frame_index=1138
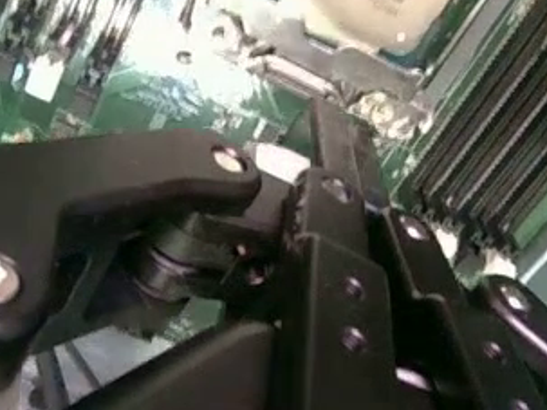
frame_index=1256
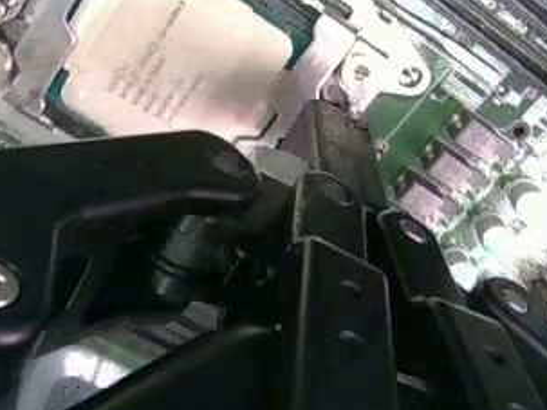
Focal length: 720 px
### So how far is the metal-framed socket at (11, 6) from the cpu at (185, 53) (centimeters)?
approximately 3.9 centimetres

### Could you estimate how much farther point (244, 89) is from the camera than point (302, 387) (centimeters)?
approximately 9.1 centimetres

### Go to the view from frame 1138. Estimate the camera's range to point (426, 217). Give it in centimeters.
approximately 20.4 centimetres

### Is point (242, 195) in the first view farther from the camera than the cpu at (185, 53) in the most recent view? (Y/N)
N

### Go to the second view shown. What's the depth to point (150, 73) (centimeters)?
approximately 16.1 centimetres

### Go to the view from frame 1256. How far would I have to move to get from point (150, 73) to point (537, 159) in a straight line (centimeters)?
approximately 10.0 centimetres

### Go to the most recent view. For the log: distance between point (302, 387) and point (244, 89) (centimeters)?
approximately 10.2 centimetres

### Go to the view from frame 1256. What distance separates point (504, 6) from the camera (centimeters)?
approximately 16.0 centimetres

